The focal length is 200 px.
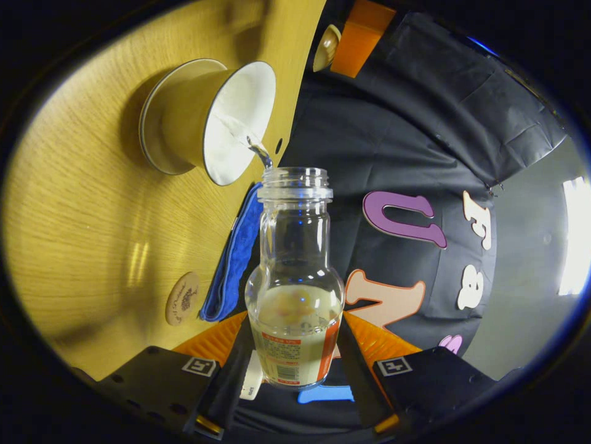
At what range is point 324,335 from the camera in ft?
0.288

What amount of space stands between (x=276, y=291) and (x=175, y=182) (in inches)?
6.54

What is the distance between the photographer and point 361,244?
0.620 metres

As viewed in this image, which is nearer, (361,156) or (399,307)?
(399,307)

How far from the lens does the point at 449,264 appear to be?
25.53 inches

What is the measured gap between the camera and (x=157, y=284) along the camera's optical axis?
0.596 feet

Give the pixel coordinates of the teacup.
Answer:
(212, 123)

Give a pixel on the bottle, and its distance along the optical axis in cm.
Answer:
[295, 295], 9.0 cm

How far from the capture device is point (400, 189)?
2.390ft

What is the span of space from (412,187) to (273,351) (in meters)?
0.877

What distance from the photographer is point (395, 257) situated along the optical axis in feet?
2.019

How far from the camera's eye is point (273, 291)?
92mm

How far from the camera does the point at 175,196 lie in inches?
7.21

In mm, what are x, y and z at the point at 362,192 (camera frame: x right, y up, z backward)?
(250, 127, -696)

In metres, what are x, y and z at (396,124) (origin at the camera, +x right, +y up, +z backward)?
(0.444, 0.494, -0.696)

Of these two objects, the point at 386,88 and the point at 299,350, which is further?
the point at 386,88

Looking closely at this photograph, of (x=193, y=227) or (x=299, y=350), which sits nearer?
(x=299, y=350)

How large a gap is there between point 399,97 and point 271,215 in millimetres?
916

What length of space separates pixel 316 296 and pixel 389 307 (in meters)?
0.614

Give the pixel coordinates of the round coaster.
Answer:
(182, 298)
